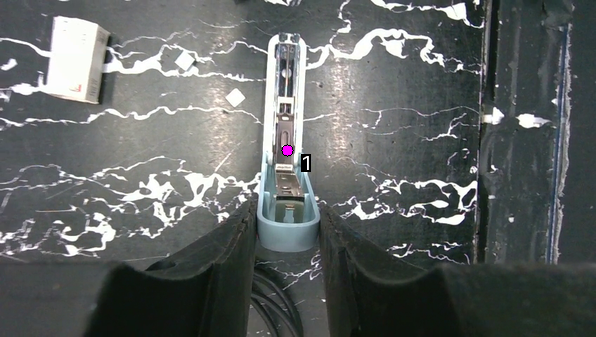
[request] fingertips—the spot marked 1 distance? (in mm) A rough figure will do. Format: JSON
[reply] {"estimate_mm": 35}
